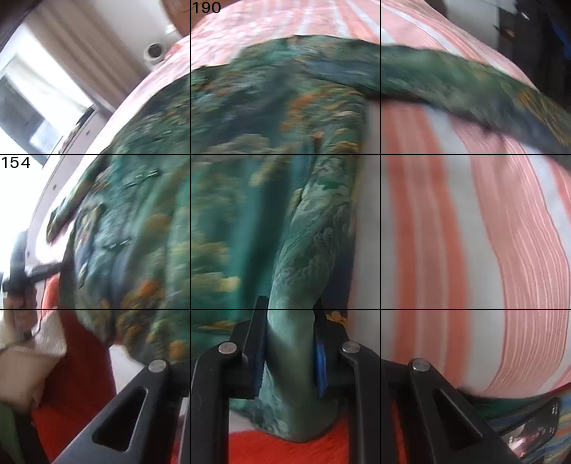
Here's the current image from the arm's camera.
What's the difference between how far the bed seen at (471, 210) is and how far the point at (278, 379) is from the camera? 0.051 m
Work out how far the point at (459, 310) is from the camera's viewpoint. 0.105 m
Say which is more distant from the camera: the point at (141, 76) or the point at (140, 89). the point at (141, 76)
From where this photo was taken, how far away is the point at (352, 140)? 0.151 m
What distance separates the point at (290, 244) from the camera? 0.102 m
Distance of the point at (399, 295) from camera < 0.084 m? no
